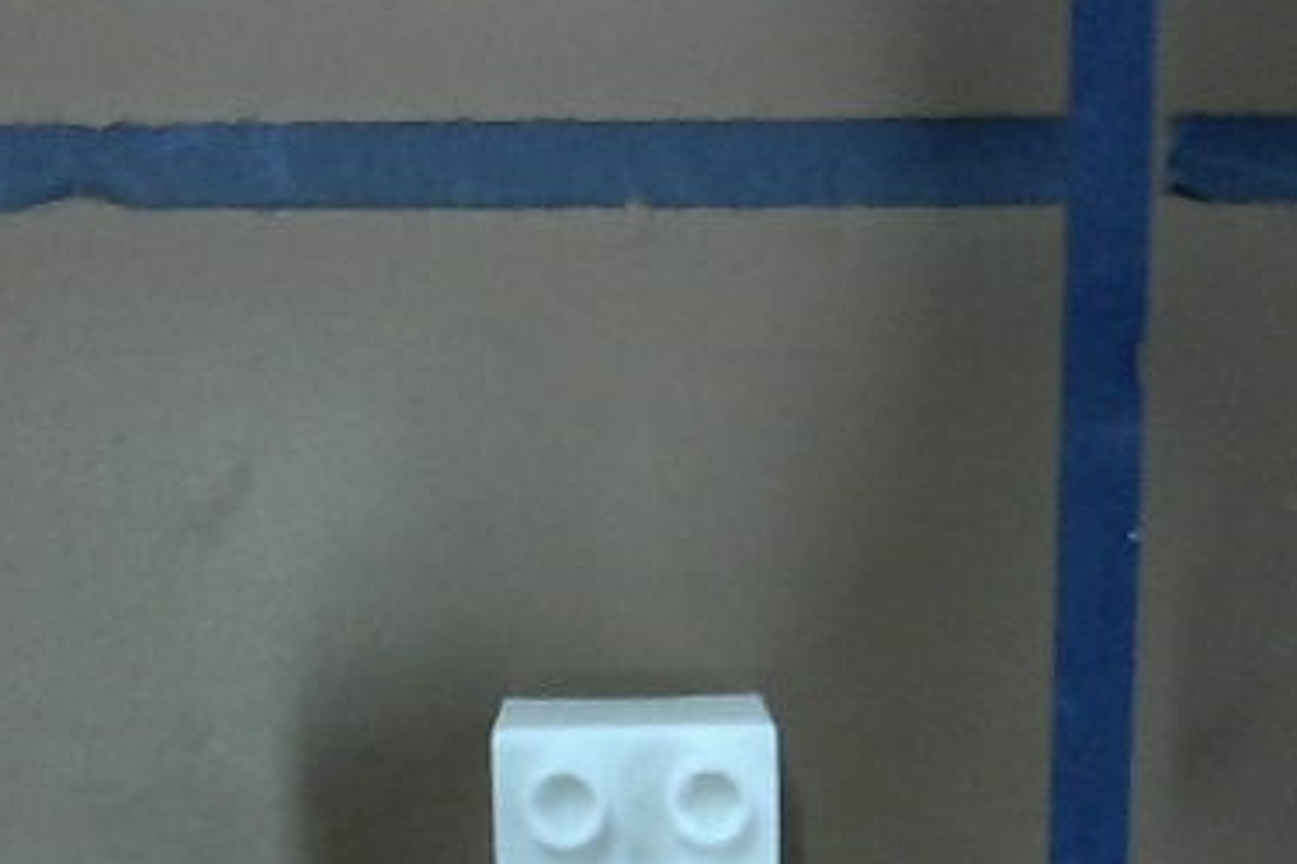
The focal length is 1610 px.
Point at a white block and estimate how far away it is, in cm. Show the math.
Position in the image: (639, 803)
Opposite edges: (498, 852), (779, 848)
Span in pixels = sqrt((779 - 498)^2 + (852 - 848)^2) = 281 px
Real span: about 3.1 cm
Distance from the camera = focal length * real span / span in pixels = 1610 * 3.1 / 281 = 17.8 cm
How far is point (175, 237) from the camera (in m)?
0.19
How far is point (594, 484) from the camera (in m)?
0.19
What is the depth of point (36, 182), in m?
0.19
